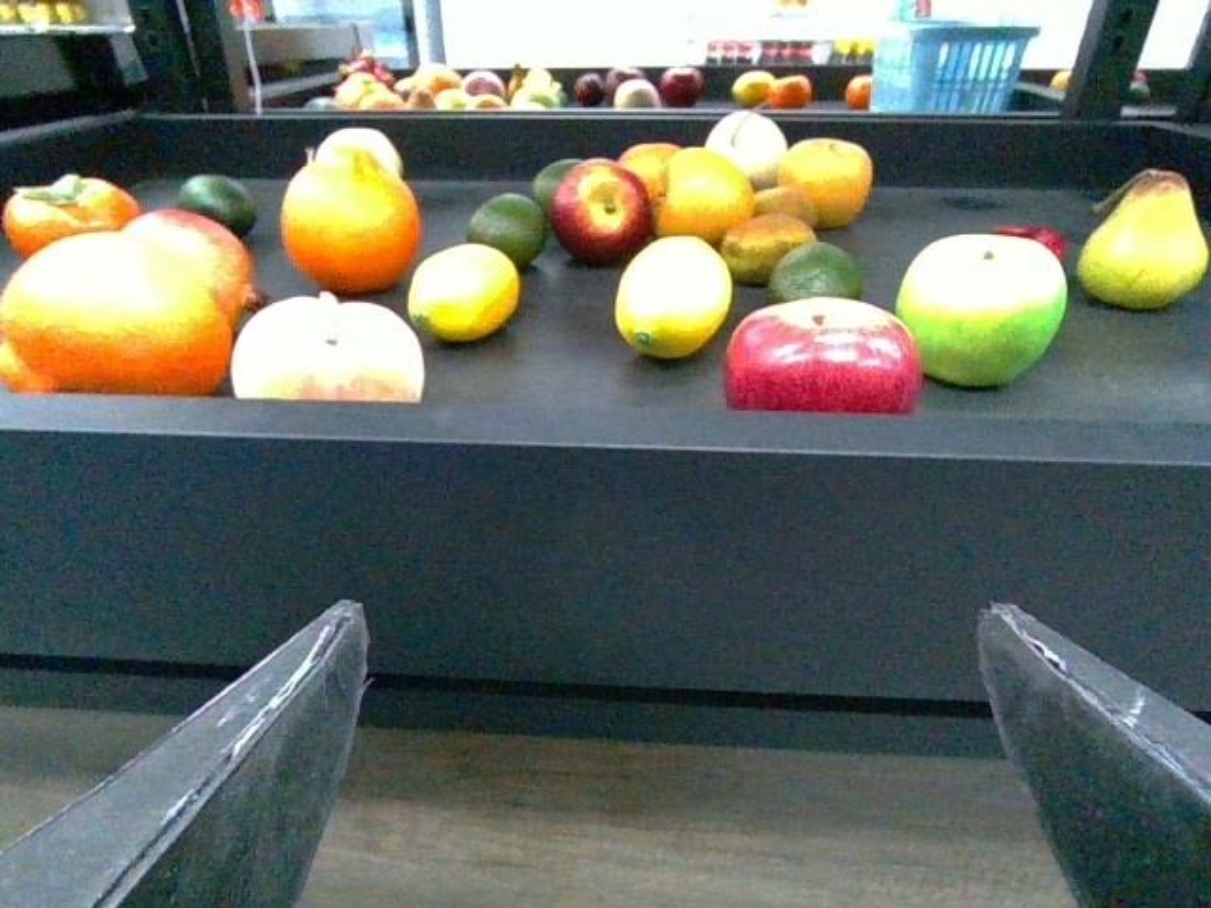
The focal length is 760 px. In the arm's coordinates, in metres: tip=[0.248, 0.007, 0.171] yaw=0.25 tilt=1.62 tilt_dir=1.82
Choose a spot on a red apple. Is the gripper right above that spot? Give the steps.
Red apple: at (825, 354)
Where the gripper would land: (662, 856)
Gap right in the picture ≈ 0.076 m
Gap up in the picture ≈ 0.201 m
Picture right, in the arm's axes = (cos(yaw), sin(yaw)) = (cos(0.25), sin(0.25)) = (0.969, 0.247)
Picture up, in the arm's axes = (-sin(yaw), cos(yaw)) = (-0.247, 0.969)
Move = gap right · picture right + gap up · picture up = 0.076 · (0.969, 0.247) + 0.201 · (-0.247, 0.969) = (0.024, 0.214) m
New position = tip + move = (0.248, 0.007) + (0.024, 0.214) = (0.272, 0.221) m
Distance to move = √(0.024² + 0.214²) = 0.215 m
Lined up (within 0.02 m)? 0.215 ≥ 0.02, so no
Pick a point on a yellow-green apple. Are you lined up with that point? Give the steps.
Yellow-green apple: at (981, 301)
Where the gripper would land: (662, 856)
Gap right in the picture ≈ 0.175 m
Gap up in the picture ≈ 0.287 m
Picture right, in the arm's axes = (cos(yaw), sin(yaw)) = (cos(0.25), sin(0.25)) = (0.969, 0.247)
Picture up, in the arm's axes = (-sin(yaw), cos(yaw)) = (-0.247, 0.969)
Move = gap right · picture right + gap up · picture up = 0.175 · (0.969, 0.247) + 0.287 · (-0.247, 0.969) = (0.099, 0.321) m
New position = tip + move = (0.248, 0.007) + (0.099, 0.321) = (0.347, 0.328) m
Distance to move = √(0.099² + 0.321²) = 0.336 m
Lined up (within 0.02 m)? 0.336 ≥ 0.02, so no
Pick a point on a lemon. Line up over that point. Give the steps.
Lemon: at (464, 292)
Where the gripper would land: (662, 856)
Gap right in the picture ≈ -0.095 m
Gap up in the picture ≈ 0.367 m
Picture right, in the arm's axes = (cos(yaw), sin(yaw)) = (cos(0.25), sin(0.25)) = (0.969, 0.247)
Picture up, in the arm's axes = (-sin(yaw), cos(yaw)) = (-0.247, 0.969)
Move = gap right · picture right + gap up · picture up = -0.095 · (0.969, 0.247) + 0.367 · (-0.247, 0.969) = (-0.183, 0.332) m
New position = tip + move = (0.248, 0.007) + (-0.183, 0.332) = (0.065, 0.339) m
Distance to move = √((-0.183)² + 0.332²) = 0.379 m
Lined up before the move (within 0.02 m)? 0.379 ≥ 0.02, so no
